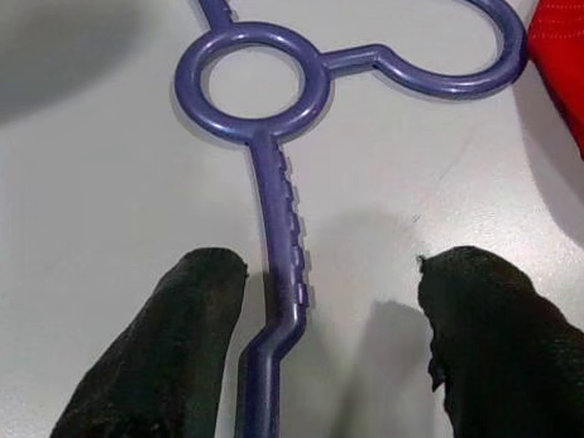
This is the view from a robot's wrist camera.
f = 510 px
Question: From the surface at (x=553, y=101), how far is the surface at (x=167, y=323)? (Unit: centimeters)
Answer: 13.3 cm

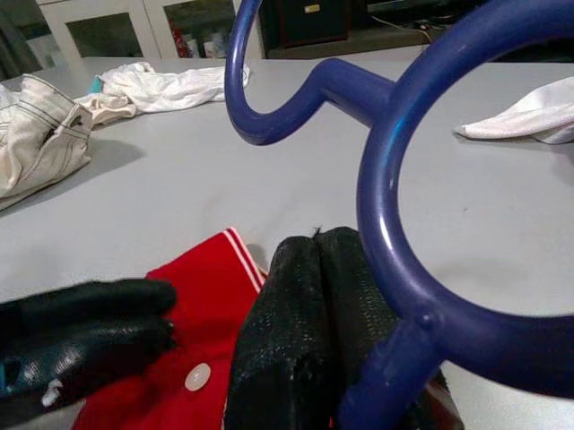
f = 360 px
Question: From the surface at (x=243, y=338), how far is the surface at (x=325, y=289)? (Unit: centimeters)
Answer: 2.0 cm

